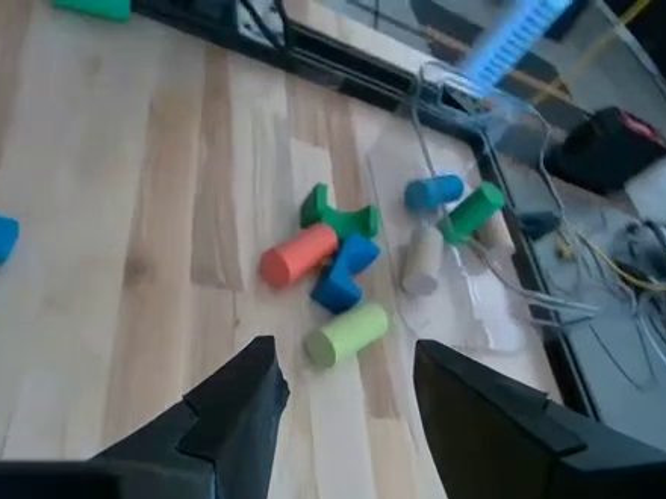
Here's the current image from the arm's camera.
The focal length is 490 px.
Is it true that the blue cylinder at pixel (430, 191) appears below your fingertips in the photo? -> No.
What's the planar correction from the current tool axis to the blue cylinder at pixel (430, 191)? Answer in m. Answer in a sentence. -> In the gripper frame, pointing the fingers straight at the blue cylinder at pixel (430, 191) calls for a shift of 0.11 m right and 0.04 m down.
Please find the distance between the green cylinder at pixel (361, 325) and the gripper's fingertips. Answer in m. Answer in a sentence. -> Right now, the green cylinder at pixel (361, 325) is 0.25 m from the gripper tips.
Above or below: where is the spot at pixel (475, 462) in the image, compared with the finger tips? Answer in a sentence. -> The spot at pixel (475, 462) appears below the finger tips in the image.
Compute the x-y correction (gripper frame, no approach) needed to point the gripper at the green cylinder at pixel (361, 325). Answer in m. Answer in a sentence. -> To center the green cylinder at pixel (361, 325) on the tool axis, the gripper moves 0.03 m right and 0.11 m down.
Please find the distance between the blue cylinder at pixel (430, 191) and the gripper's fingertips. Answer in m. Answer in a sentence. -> Right now, the blue cylinder at pixel (430, 191) is 0.40 m from the gripper tips.
